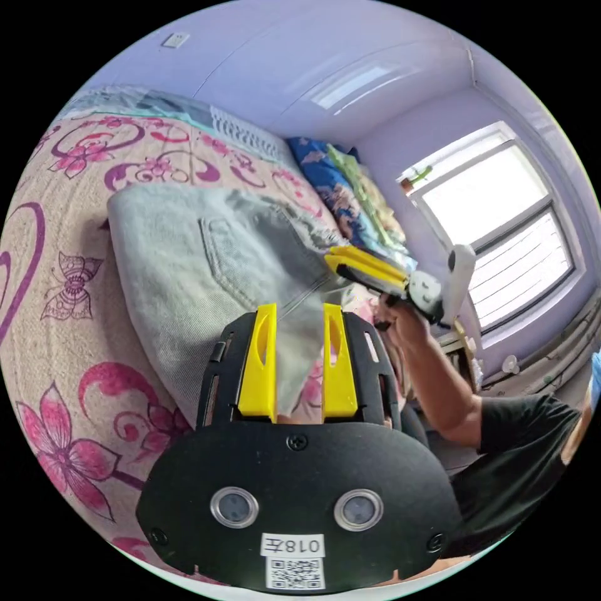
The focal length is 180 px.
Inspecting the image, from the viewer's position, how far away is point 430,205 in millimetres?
1189

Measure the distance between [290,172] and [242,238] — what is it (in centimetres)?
83.3

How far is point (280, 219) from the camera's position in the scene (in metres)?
0.313

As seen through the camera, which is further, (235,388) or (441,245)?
(441,245)

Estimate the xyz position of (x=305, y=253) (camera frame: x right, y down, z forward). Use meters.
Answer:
(0.006, -0.098, 0.325)

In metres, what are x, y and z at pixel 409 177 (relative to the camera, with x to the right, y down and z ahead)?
(1.021, -1.224, 1.230)

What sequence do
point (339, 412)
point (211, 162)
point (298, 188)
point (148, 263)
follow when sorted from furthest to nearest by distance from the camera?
1. point (298, 188)
2. point (211, 162)
3. point (148, 263)
4. point (339, 412)

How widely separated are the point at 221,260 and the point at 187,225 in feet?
0.213

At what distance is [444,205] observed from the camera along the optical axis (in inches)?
44.09

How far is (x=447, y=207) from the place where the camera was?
110.9cm

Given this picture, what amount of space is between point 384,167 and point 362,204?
0.886 meters

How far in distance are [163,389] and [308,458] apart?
0.614 ft

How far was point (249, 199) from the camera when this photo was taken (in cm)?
28.3

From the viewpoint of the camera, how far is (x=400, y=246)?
42.58 inches

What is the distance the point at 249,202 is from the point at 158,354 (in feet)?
0.923

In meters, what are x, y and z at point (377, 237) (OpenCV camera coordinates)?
(0.420, -0.378, 0.887)

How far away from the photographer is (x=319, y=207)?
796 mm

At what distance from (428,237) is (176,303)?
5.600 ft

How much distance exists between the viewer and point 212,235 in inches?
8.12

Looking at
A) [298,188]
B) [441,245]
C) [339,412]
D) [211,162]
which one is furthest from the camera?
[441,245]

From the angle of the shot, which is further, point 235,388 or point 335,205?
point 335,205

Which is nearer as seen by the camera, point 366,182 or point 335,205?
point 335,205

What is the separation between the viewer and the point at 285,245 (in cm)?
31.0
